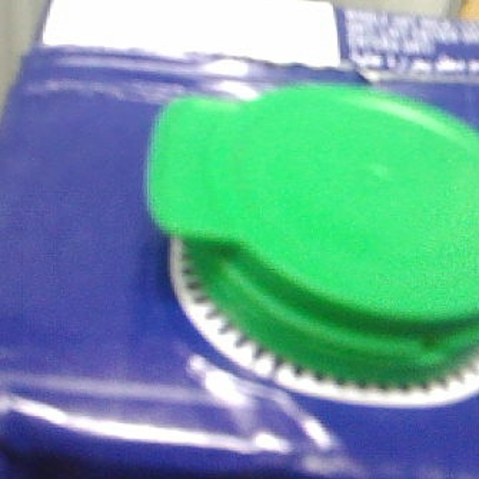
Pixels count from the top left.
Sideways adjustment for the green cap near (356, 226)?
1.2 centimeters to the right
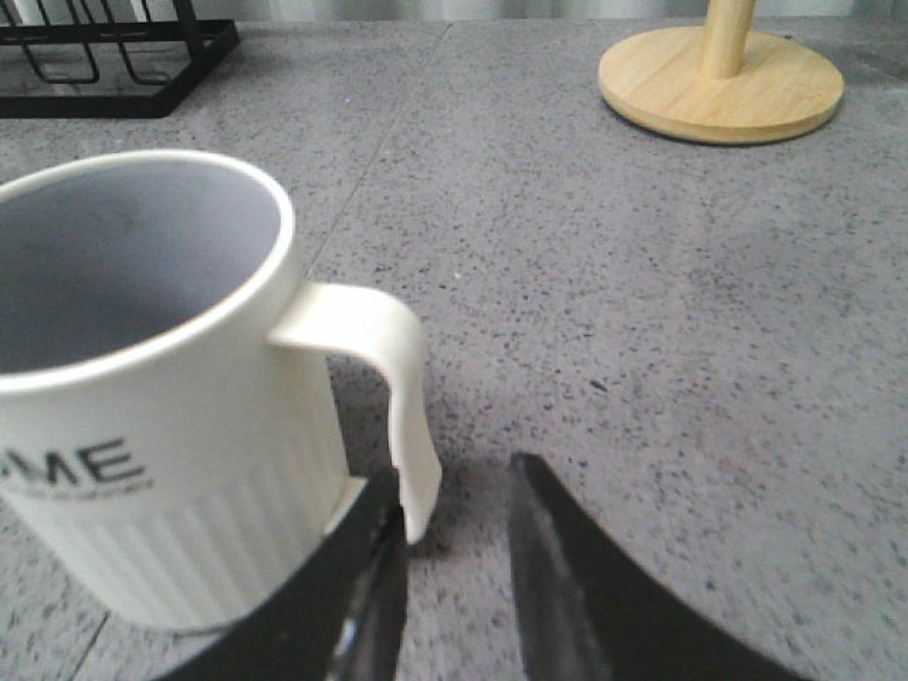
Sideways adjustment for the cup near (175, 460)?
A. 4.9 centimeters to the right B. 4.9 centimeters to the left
B. 4.9 centimeters to the left
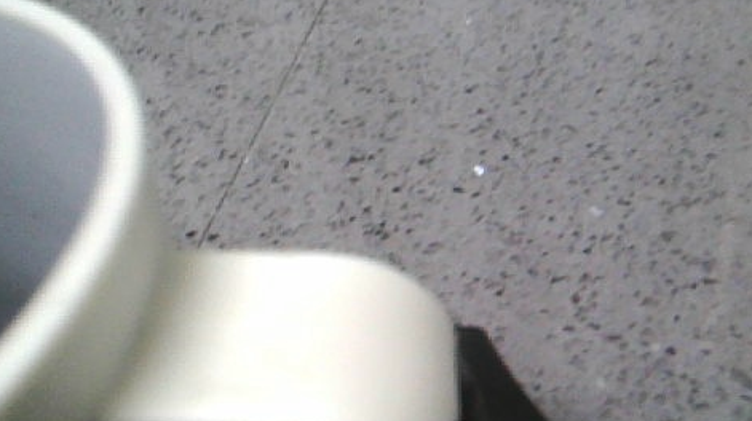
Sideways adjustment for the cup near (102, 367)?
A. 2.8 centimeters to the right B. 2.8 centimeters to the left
B. 2.8 centimeters to the left
